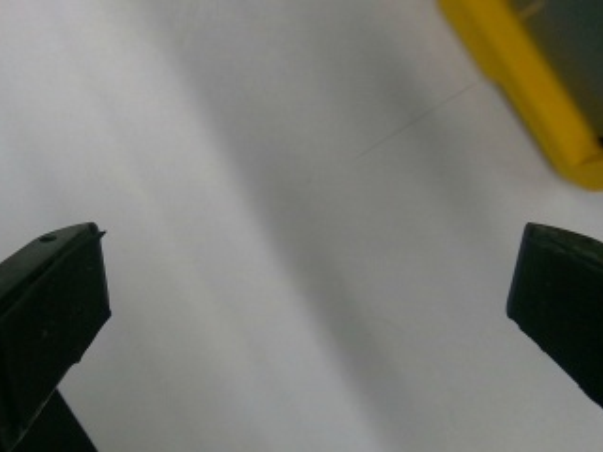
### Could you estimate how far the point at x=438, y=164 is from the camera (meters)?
About 0.231 meters.

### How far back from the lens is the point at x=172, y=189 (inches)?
About 8.7 inches.

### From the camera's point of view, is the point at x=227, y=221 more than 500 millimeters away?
No.

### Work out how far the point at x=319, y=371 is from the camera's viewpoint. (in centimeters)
About 22.9 centimeters.

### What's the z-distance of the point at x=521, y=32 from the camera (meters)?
About 0.205 meters.

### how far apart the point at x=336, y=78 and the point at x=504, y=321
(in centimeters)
About 16.4 centimeters.

